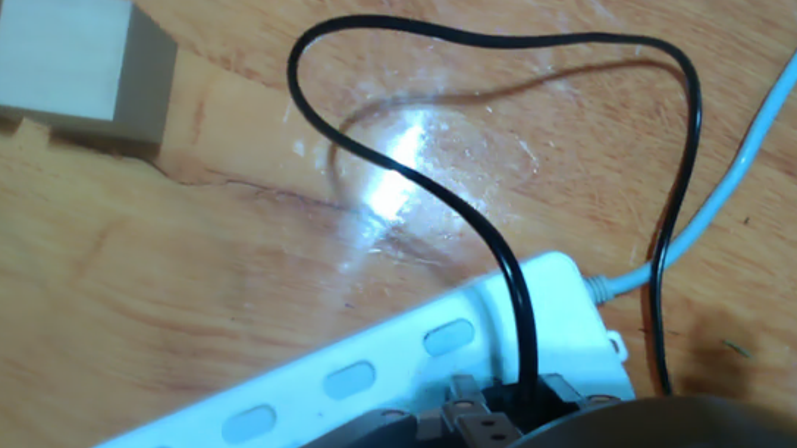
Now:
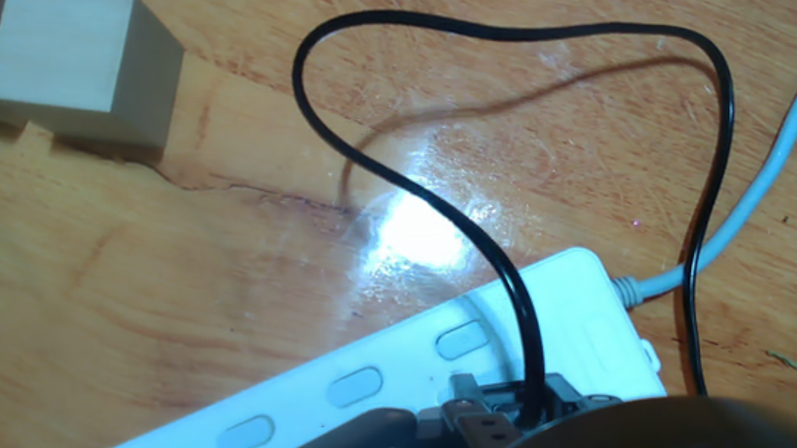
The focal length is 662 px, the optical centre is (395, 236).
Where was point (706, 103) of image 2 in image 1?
[678, 109]
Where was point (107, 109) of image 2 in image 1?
[110, 118]
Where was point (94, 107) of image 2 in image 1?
[97, 116]
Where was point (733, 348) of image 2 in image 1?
[692, 338]
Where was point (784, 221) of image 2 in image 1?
[745, 222]
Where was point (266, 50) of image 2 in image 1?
[258, 47]
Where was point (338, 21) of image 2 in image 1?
[331, 23]
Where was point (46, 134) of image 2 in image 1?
[43, 128]
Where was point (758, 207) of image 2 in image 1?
[721, 209]
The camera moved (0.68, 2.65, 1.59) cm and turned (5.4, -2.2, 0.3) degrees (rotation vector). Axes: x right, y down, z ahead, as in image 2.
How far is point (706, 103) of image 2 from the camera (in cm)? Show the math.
Match in image 1: (678, 109)
Lens distortion: small
With the camera's turn undone = (678, 109) rotated by (-5.4, 2.2, -0.3) degrees = (704, 170)
Parallax in y = 170 − 103 = 67 px
Pixels from centre = 170 − 236 = -66 px
Depth = (focal length × move down − pixels from centre × move ahead) / parallax = (662 × 2.65 − (-66) × 1.59) / 67 = (1754.3 − (-104.94)) / 67 = 1859.24 / 67 = 27.7 cm
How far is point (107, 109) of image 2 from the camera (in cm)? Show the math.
Match in image 1: (110, 118)
Lens distortion: small
With the camera's turn undone = (110, 118) rotated by (-5.4, 2.2, -0.3) degrees = (142, 184)
Parallax in y = 184 − 109 = 75 px
Pixels from centre = 184 − 236 = -52 px
Depth = (focal length × move down − pixels from centre × move ahead) / parallax = (662 × 2.65 − (-52) × 1.59) / 75 = (1754.3 − (-82.68)) / 75 = 1836.98 / 75 = 24.5 cm
